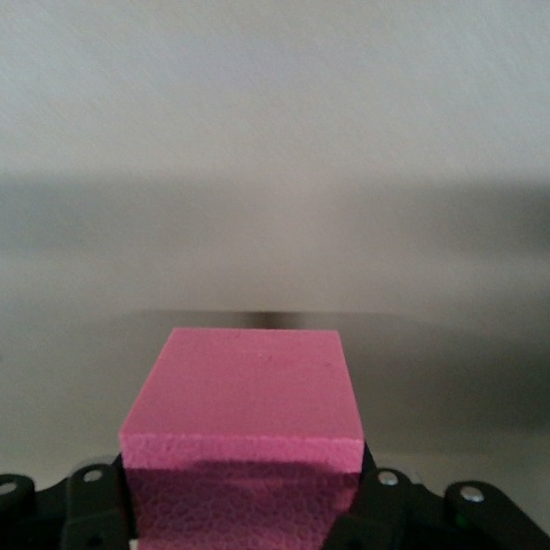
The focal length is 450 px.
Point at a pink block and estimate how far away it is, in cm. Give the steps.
Location: (243, 435)
Edge pixels: (120, 439), (363, 439)
Size in the image = 363 − 120 = 243 px
Actual size ≈ 6.0 cm
Distance = focal length × actual size ÷ size in the image = 450 × 6.0 ÷ 243 = 11.1 cm
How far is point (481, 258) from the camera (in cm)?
18.3
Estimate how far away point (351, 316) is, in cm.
19.5
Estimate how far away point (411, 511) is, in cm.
10.7
